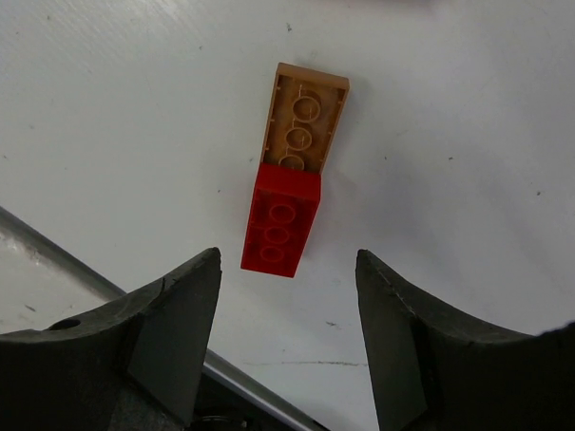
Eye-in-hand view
What's the range from the camera to the red brick near (281,232) in cm?
19.5
Along the viewing direction, how far away is the orange-brown brick near (305,118) in cm?
17.0
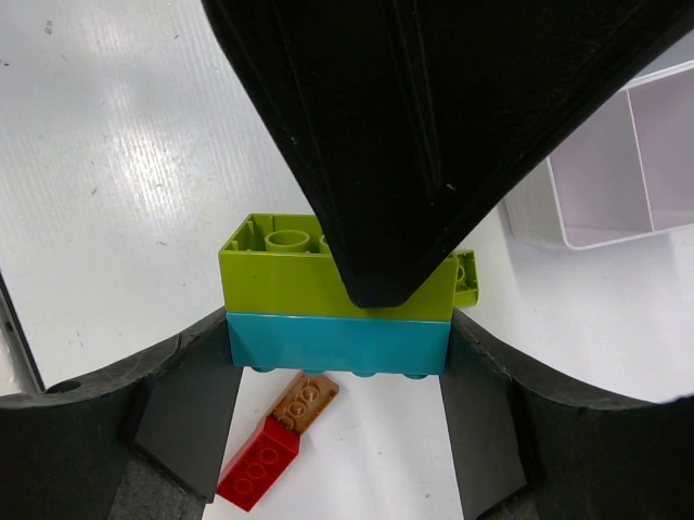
What's the range from the camera to the white tray near (634,163) in cm?
26.7
Along the viewing direction, how far away is the cyan brick near (336,343) in cm?
12.3
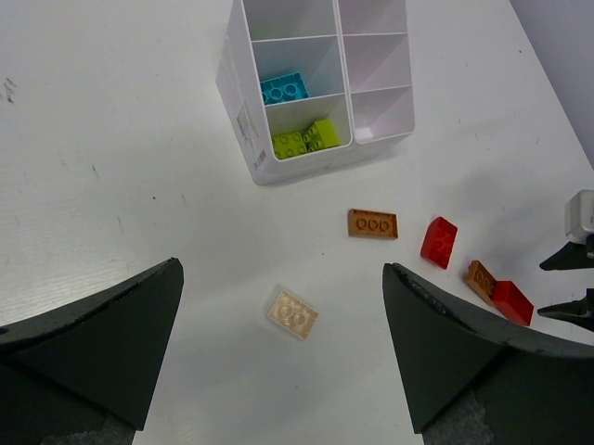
What's the range from the camera to the surface at (477,19) in cm?
65.3
Along the viewing direction, how far away is the cyan brick near (284,89) in cm?
37.3
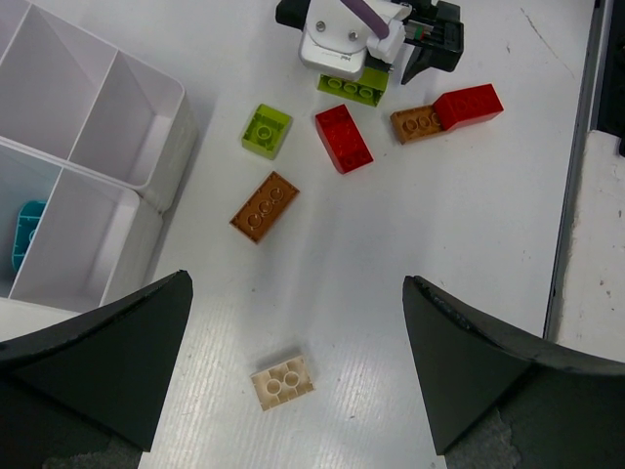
What's the range from the camera to the tan brick near (284,379) in cm?
31.6
Along the viewing direction, how far away is the lime brick near (266,130) in cm?
35.7
